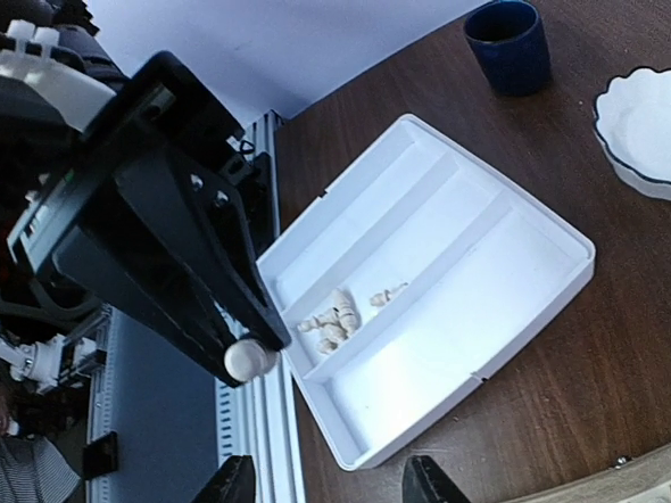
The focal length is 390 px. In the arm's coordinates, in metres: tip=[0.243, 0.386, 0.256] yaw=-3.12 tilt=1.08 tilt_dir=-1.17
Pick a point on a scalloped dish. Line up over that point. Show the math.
Scalloped dish: pixel (639, 108)
Spot straight below the gripper: (502, 463)
Gap right in the picture ≈ 0.233 m
Gap up in the picture ≈ 0.271 m
Picture right, in the arm's axes = (cos(yaw), sin(yaw)) = (cos(-3.12), sin(-3.12)) = (-1.000, -0.022)
Picture up, in the arm's axes = (-sin(yaw), cos(yaw)) = (0.022, -1.000)
Move = gap right × picture right + gap up × picture up = 0.233 × (-1.000, -0.022) + 0.271 × (0.022, -1.000) = (-0.227, -0.276) m
Target = tip + move = (0.243, 0.386) + (-0.227, -0.276) = (0.016, 0.110) m
Length of the move = √((-0.227)² + (-0.276)²) = 0.357 m
Lined up to begin with (within 0.02 m)? 0.357 ≥ 0.02, so no
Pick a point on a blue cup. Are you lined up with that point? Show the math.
Blue cup: pixel (505, 65)
Spot straight below the gripper: (502, 463)
Gap right in the picture ≈ 0.118 m
Gap up in the picture ≈ 0.355 m
Picture right, in the arm's axes = (cos(yaw), sin(yaw)) = (cos(-3.12), sin(-3.12)) = (-1.000, -0.022)
Picture up, in the arm's axes = (-sin(yaw), cos(yaw)) = (0.022, -1.000)
Move = gap right × picture right + gap up × picture up = 0.118 × (-1.000, -0.022) + 0.355 × (0.022, -1.000) = (-0.110, -0.358) m
Target = tip + move = (0.243, 0.386) + (-0.110, -0.358) = (0.133, 0.028) m
Length of the move = √((-0.110)² + (-0.358)²) = 0.375 m
Lined up (within 0.02 m)? 0.375 ≥ 0.02, so no
